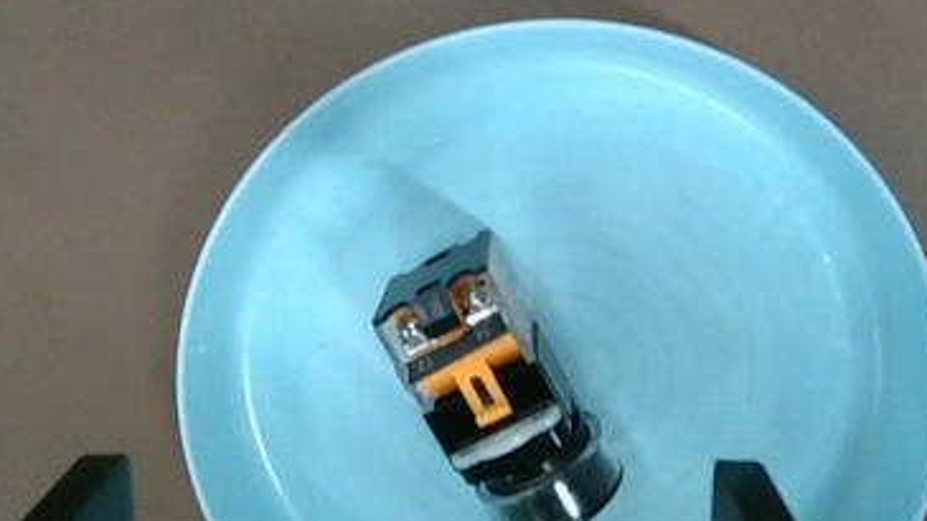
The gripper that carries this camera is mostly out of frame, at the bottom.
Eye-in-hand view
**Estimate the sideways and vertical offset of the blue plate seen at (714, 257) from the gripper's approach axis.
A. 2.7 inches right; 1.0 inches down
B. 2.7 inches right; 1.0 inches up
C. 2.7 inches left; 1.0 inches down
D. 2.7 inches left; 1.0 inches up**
B. 2.7 inches right; 1.0 inches up

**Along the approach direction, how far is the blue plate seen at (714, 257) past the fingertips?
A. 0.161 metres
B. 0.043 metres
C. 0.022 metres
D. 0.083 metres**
D. 0.083 metres

